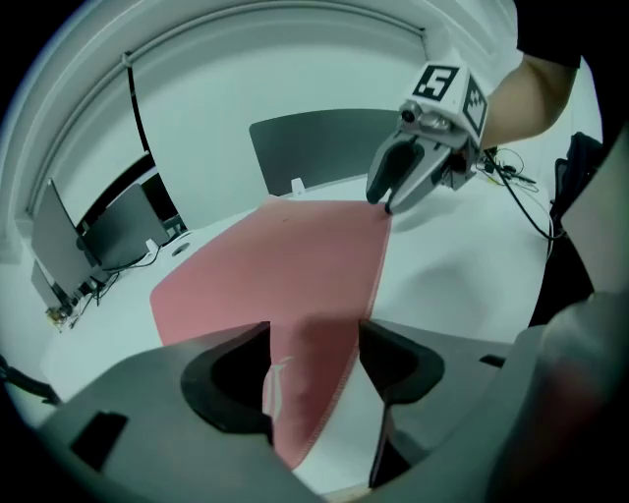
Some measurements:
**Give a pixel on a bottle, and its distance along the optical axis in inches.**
I'd need a view that shows the bottle, and this one doesn't.

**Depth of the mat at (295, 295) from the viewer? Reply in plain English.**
The mat at (295, 295) has a depth from the camera of 7.0 inches.

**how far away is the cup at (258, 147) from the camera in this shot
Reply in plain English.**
I don't see any cup in this image.

